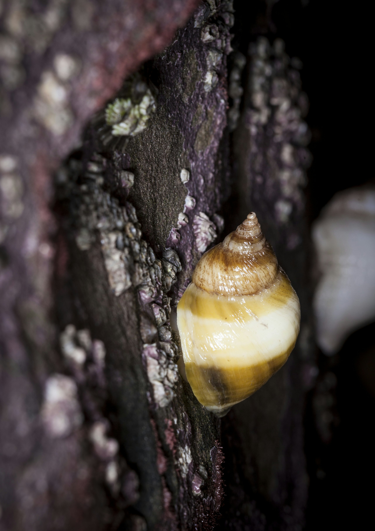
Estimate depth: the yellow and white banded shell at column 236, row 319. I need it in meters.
0.071
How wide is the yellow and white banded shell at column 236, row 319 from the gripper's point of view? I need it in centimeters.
1.7
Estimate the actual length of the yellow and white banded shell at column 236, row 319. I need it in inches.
1.1
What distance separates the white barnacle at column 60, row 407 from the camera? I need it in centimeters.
5.4
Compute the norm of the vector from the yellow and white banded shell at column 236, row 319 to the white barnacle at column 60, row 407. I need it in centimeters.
2.7
